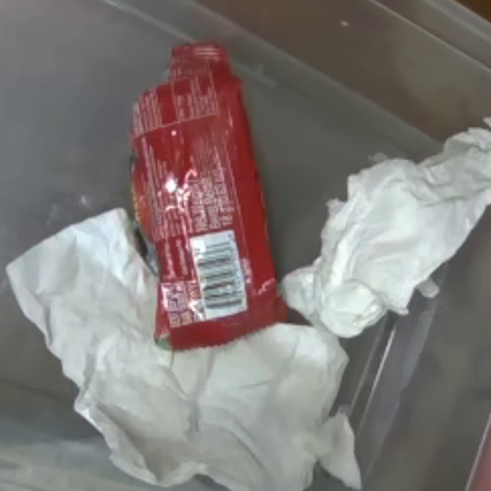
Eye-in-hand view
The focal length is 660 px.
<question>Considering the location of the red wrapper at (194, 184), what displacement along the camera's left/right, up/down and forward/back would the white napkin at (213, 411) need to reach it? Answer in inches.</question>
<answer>left 0 / up 3 / back 0</answer>
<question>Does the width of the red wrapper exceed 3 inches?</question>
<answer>No.</answer>
